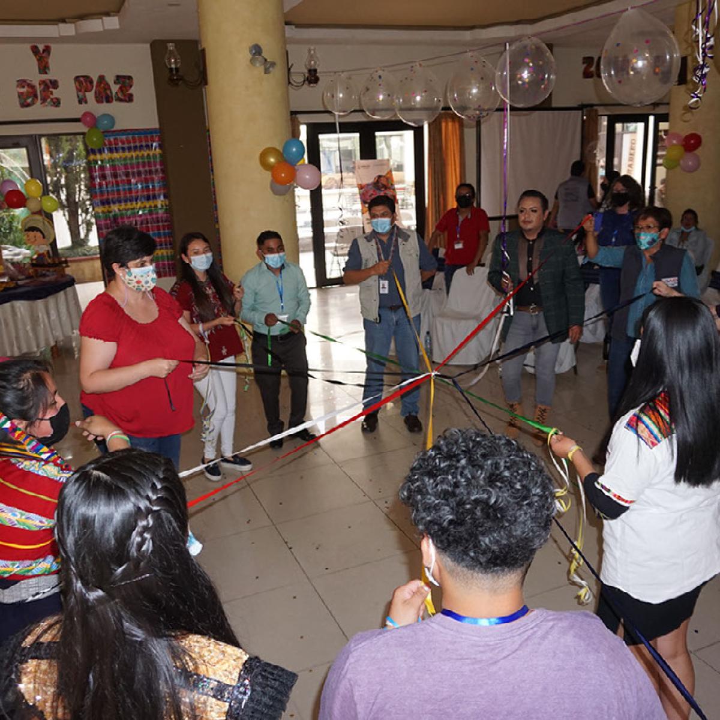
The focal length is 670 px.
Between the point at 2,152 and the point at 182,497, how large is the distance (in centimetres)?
1038

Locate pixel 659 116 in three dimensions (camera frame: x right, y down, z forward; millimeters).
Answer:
(6183, -5032, 13891)

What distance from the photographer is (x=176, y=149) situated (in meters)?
10.3

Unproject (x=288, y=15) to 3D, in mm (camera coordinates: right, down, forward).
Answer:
(-1011, -4895, 9578)

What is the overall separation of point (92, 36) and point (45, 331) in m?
4.54

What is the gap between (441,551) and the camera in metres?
1.20

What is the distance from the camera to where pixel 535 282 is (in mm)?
4508

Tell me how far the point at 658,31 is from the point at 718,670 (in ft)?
13.7

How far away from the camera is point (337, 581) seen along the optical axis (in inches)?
133

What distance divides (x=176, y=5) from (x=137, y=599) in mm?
8309

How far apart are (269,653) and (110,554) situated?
6.36 feet

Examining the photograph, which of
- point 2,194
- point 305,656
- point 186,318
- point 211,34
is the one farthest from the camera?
point 2,194

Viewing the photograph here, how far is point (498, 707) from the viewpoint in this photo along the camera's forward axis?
105 centimetres

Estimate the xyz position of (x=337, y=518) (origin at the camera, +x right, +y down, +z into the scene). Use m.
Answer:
(-0.13, 0.94, 4.00)

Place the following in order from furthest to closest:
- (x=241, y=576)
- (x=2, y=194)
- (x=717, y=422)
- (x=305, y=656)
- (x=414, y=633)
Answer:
(x=2, y=194) > (x=241, y=576) > (x=305, y=656) > (x=717, y=422) > (x=414, y=633)

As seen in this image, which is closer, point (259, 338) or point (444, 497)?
point (444, 497)

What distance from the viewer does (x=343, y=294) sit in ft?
36.6

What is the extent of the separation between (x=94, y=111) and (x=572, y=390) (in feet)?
26.5

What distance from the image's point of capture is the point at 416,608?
4.54 feet

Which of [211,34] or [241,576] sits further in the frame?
[211,34]

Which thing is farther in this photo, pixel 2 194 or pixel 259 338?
pixel 2 194

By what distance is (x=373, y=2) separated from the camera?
8961 millimetres

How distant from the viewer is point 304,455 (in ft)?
16.0
